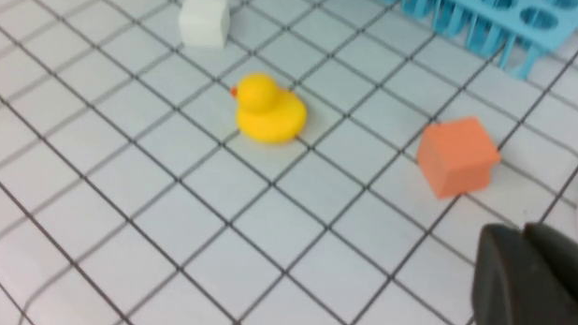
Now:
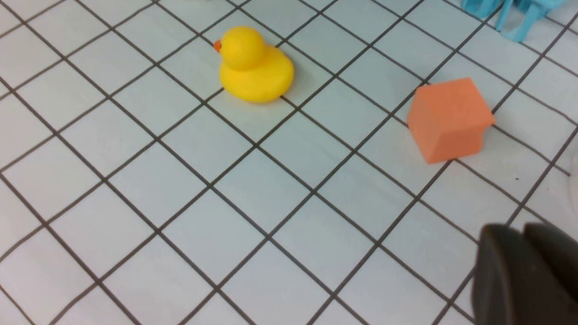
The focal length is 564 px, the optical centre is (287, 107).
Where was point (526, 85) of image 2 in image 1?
[530, 121]
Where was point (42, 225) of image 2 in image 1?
[71, 265]
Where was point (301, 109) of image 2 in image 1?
[314, 148]
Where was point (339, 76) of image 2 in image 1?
[351, 116]
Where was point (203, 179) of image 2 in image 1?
[222, 217]
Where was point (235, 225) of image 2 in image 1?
[253, 261]
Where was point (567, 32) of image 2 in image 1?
[569, 68]
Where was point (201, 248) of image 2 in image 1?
[221, 285]
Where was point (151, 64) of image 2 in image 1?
[172, 109]
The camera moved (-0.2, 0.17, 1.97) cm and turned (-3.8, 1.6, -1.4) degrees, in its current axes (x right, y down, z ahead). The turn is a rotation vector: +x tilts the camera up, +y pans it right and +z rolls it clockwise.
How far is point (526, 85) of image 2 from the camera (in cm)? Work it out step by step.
Same point in image 1: (530, 121)
Lens distortion: small
Corrected for the turn = (530, 121) rotated by (3.8, -1.6, 1.4) degrees = (512, 89)
Parallax in x = 512 − 526 = -14 px
Pixels from centre = 512 − 287 = 225 px
Depth = (focal length × move right − pixels from centre × move ahead) / parallax = (564 × (-0.2) − 225 × 1.97) / (-14) = (-112.8 − 443.25) / (-14) = -556.05 / (-14) = 39.7 cm
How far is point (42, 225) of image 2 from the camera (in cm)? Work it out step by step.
Same point in image 1: (71, 265)
Lens distortion: small
Corrected for the turn = (71, 265) rotated by (3.8, -1.6, 1.4) degrees = (53, 221)
Parallax in x = 53 − 42 = 11 px
Pixels from centre = 53 − 287 = -234 px
Depth = (focal length × move right − pixels from centre × move ahead) / parallax = (564 × (-0.2) − (-234) × 1.97) / 11 = (-112.8 − (-460.98)) / 11 = 348.18 / 11 = 31.7 cm
